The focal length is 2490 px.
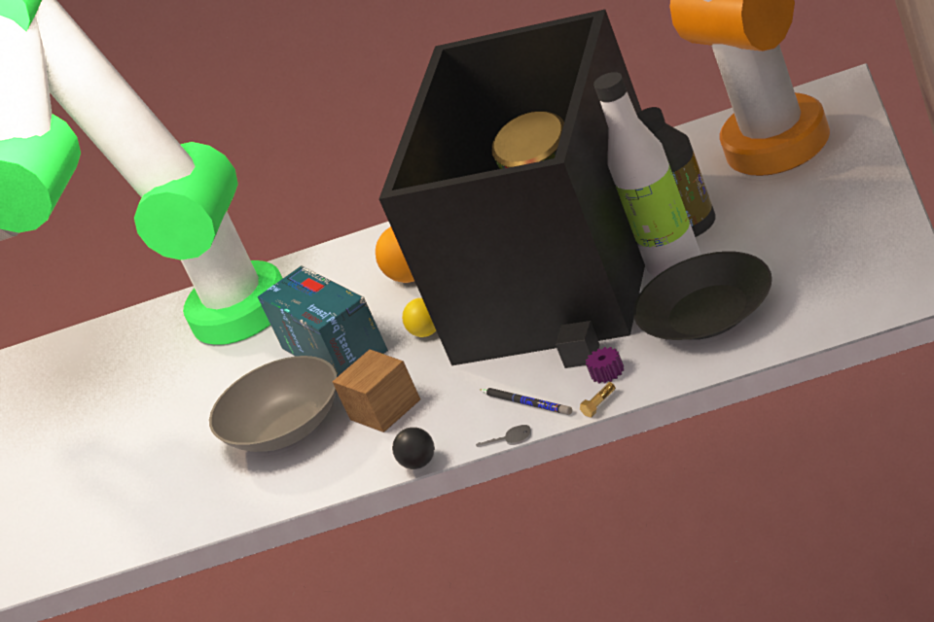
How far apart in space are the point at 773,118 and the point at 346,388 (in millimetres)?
559

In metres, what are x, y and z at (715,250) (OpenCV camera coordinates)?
(0.264, -0.065, 2.645)

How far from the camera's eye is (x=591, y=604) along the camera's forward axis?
334.2cm

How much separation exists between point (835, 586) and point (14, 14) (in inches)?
51.27

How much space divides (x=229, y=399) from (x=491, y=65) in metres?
0.47

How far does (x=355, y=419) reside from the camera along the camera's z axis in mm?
2611

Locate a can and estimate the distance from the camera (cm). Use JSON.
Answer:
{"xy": [527, 139], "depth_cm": 268.7}

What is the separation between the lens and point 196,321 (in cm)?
282.9

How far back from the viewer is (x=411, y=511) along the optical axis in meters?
3.65

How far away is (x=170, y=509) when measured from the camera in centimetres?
260.2

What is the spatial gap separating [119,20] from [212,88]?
538mm

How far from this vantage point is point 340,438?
2601 millimetres

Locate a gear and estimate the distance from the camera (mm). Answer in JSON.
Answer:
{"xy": [604, 364], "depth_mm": 2510}

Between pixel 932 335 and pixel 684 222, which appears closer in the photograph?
pixel 932 335

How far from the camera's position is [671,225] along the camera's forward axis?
2.60 m

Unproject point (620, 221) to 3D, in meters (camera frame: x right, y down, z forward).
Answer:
(0.161, -0.094, 2.606)

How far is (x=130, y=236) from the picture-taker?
4634 millimetres

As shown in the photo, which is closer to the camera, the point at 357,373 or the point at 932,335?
the point at 932,335
